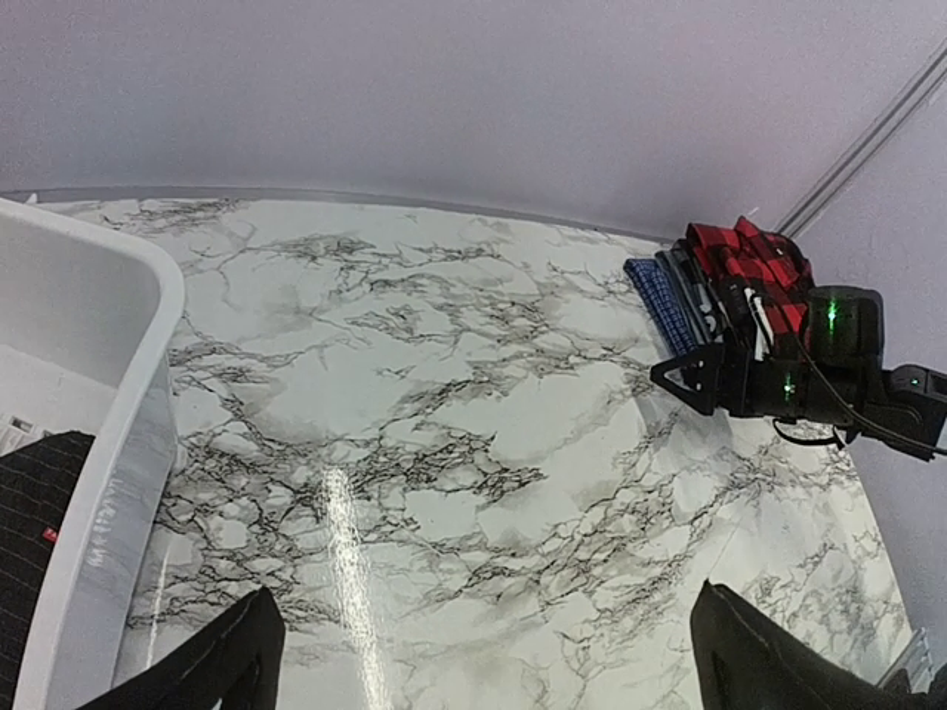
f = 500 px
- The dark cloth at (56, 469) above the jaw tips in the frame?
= Yes
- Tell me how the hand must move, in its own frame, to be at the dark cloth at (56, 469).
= 0.245 m to the left, 0.055 m down and 0.102 m forward
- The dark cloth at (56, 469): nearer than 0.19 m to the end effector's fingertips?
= No
